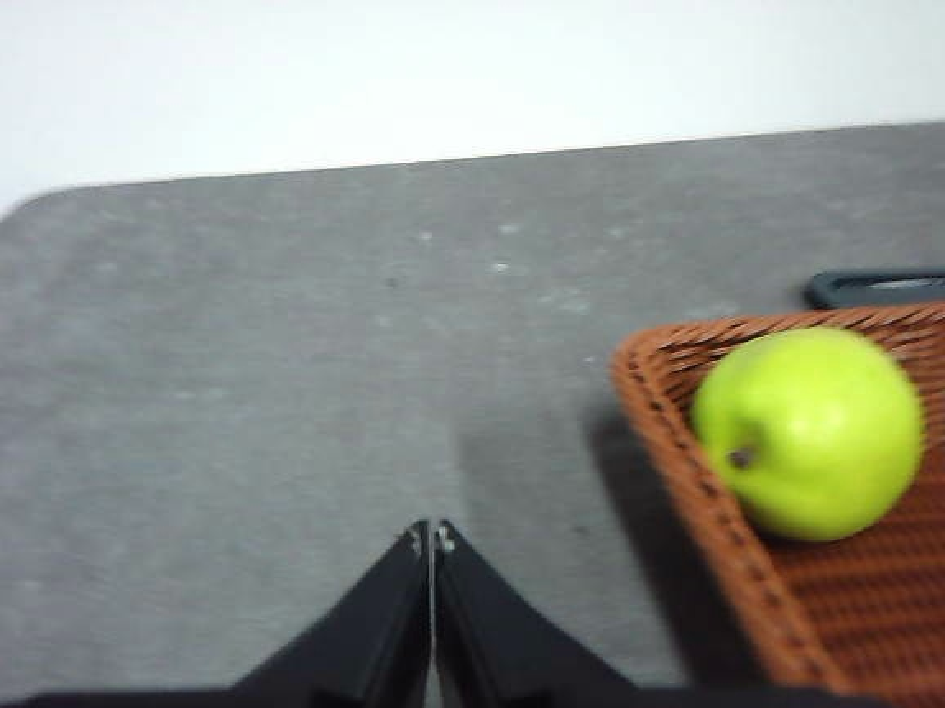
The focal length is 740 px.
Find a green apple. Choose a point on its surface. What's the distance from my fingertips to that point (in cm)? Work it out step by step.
Where the fingertips would meet: at (430, 545), depth ≈ 13.3 cm
Green apple: at (807, 418), depth ≈ 23.6 cm
Forward = object depth - fingertip depth = 23.6 - 13.3 = 10.3 cm
Right of the fingertips ≈ 11.8 cm
Down from the fingertips ≈ -2.0 cm
Straight-line distance = √(forward² + right² + down²) = √(10.3² + 11.8² + (-2.0)²) = 15.8 cm
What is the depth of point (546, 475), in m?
0.331
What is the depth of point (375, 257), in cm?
55.3
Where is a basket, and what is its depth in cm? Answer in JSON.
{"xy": [843, 616], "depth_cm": 24.5}
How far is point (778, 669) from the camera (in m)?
0.173
